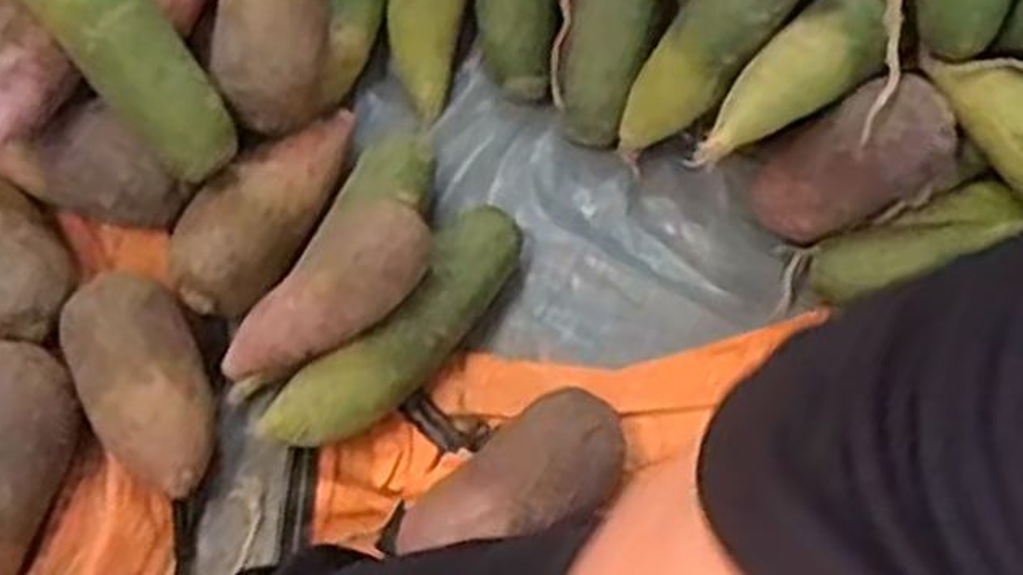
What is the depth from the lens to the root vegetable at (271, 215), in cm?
75.7
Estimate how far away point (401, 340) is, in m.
0.714
